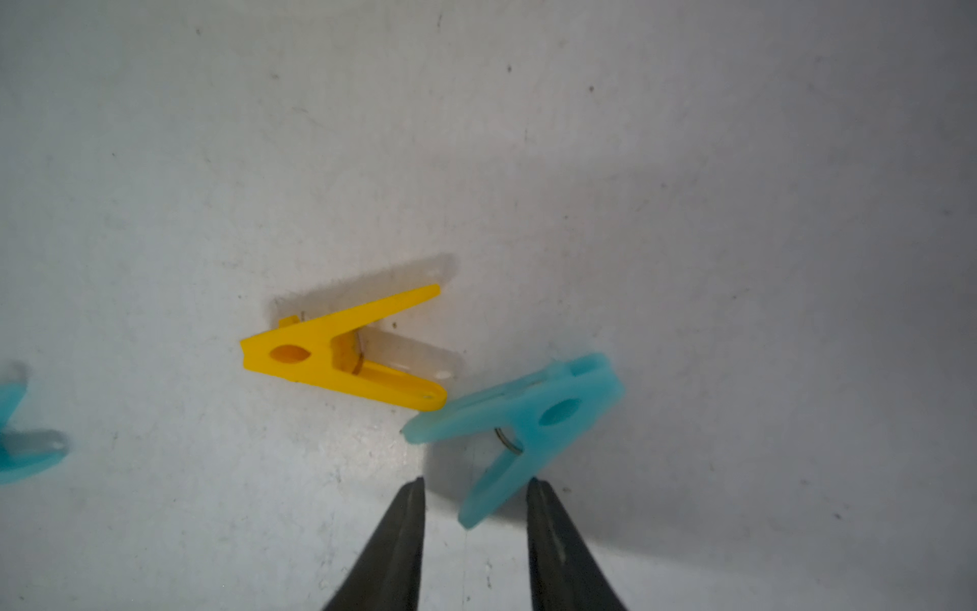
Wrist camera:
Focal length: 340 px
Prompt: Which way would you flick the yellow clothespin at 343,355, left or right from the camera's view, to widen its gap to the teal clothespin at 529,423?
Response: Left.

Prompt: Suppose the image is rotated so its left edge becomes the top edge. Would the teal clothespin at 529,423 be below or above the yellow clothespin at 343,355?
Response: Below.

